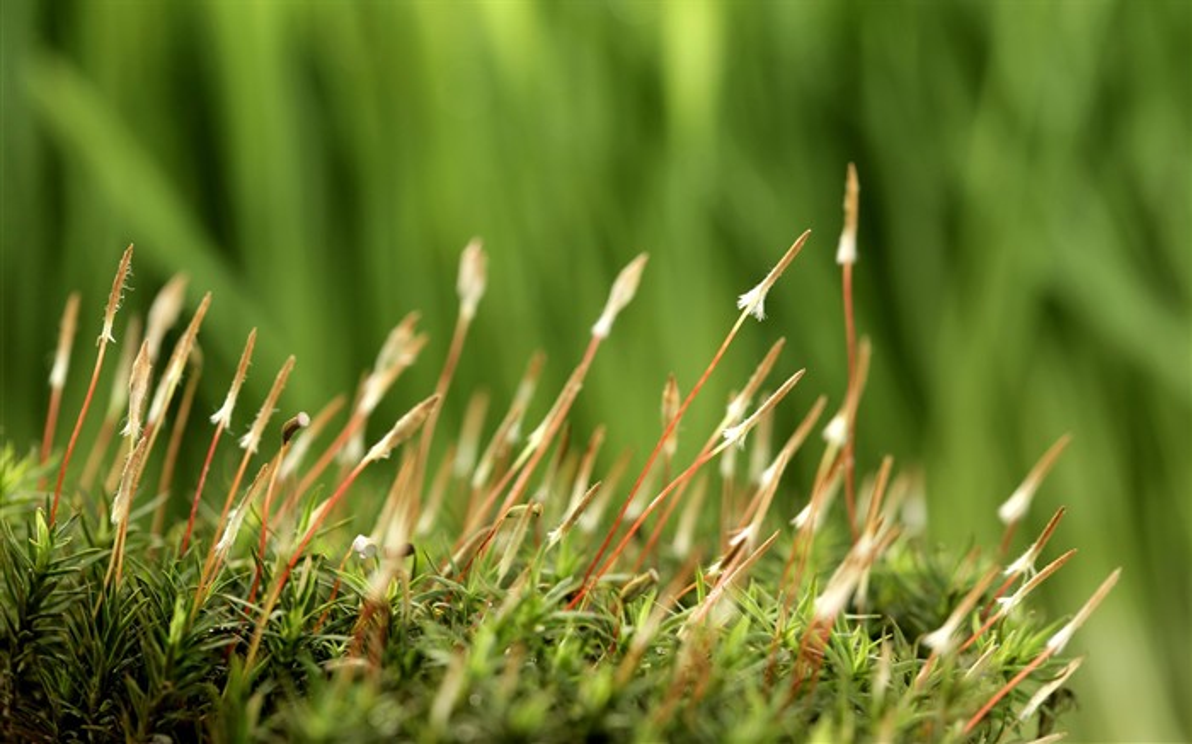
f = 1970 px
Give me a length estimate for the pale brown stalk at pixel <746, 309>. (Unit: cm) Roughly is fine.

4 centimetres.

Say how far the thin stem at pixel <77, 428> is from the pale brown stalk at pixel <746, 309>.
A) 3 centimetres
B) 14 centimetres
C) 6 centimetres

C)

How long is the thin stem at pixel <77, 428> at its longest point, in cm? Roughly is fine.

2 centimetres.

